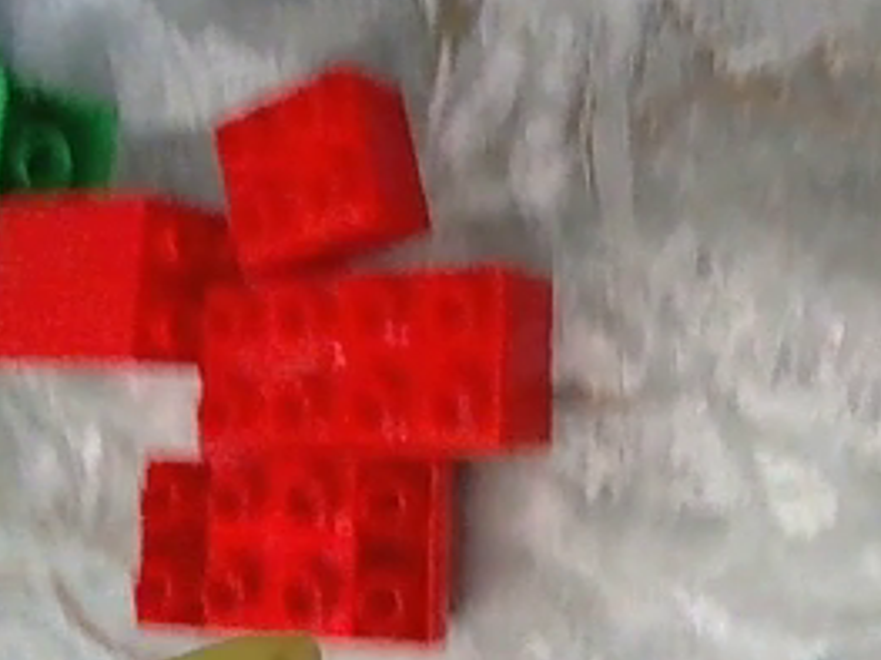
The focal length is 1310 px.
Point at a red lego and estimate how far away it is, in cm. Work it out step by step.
Pixel: (323, 185)
Opposite edges: (227, 187), (414, 148)
Size in pixels = √((414 − 227)² + (187 − 148)²) = 191 px
Actual size ≈ 3.6 cm
Distance from the camera = focal length × actual size ÷ size in pixels = 1310 × 3.6 ÷ 191 = 24.7 cm
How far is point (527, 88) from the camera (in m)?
0.249
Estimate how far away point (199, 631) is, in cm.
23.4
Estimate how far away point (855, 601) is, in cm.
20.9
